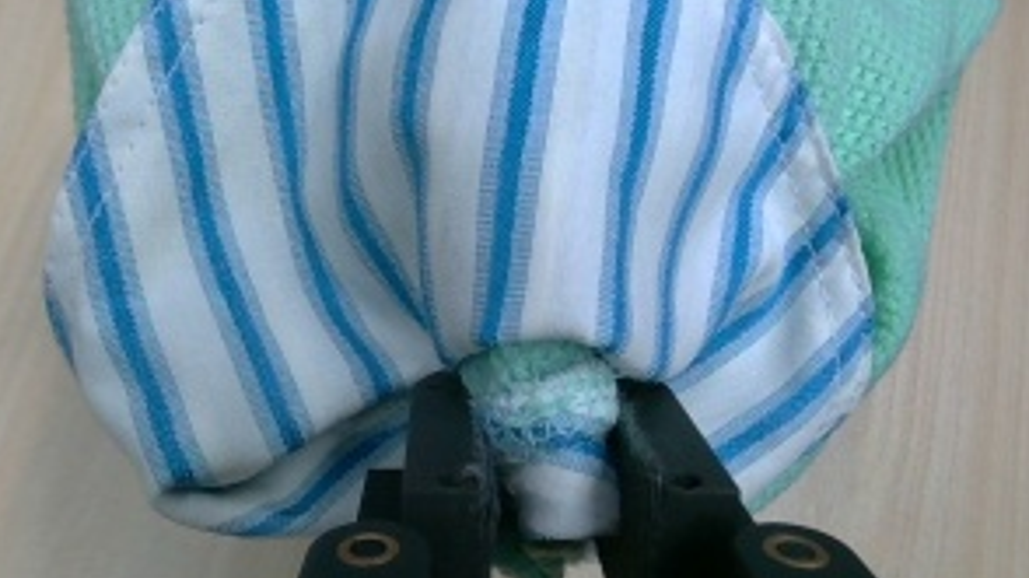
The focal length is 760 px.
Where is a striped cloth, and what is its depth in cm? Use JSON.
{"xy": [428, 162], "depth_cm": 8.3}
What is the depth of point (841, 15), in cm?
9.3
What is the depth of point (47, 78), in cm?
21.6
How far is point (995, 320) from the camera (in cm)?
21.9
